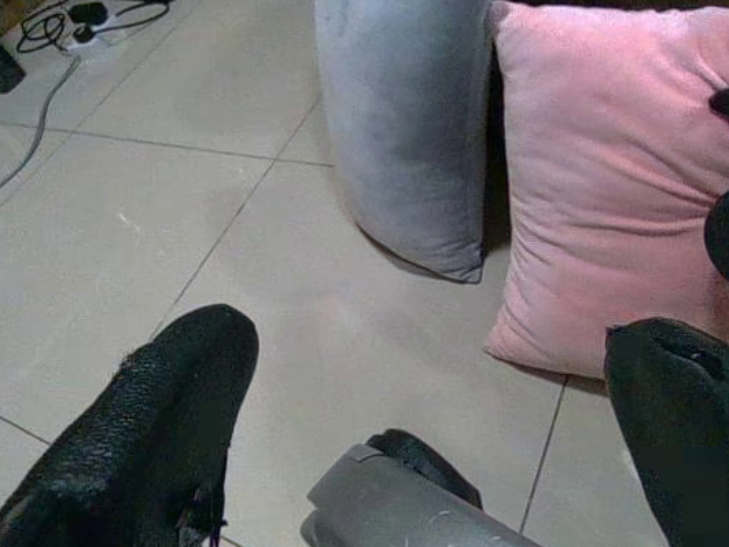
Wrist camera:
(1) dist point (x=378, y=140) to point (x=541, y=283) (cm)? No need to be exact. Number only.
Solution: 24
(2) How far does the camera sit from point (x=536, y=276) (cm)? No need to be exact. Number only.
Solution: 59
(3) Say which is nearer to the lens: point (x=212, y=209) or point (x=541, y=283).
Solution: point (x=541, y=283)
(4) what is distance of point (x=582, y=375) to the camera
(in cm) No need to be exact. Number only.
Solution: 63
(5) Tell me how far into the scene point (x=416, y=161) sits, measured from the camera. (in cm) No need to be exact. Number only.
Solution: 64
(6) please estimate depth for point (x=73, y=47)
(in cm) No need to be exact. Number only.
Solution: 144
